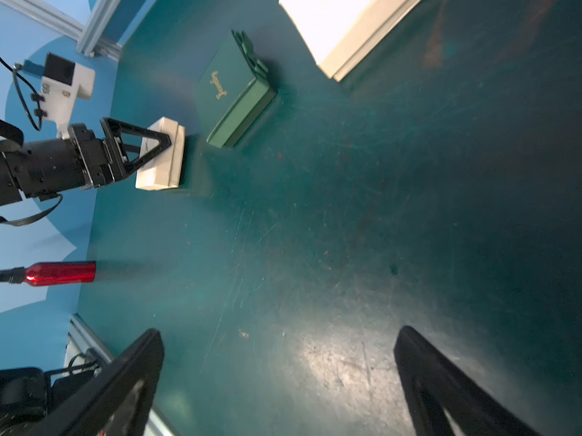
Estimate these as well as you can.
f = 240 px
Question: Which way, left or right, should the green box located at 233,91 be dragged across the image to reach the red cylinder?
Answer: left

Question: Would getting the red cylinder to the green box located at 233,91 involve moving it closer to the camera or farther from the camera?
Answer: closer

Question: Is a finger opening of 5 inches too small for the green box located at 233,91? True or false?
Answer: false

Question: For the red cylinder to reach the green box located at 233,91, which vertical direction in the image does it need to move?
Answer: up

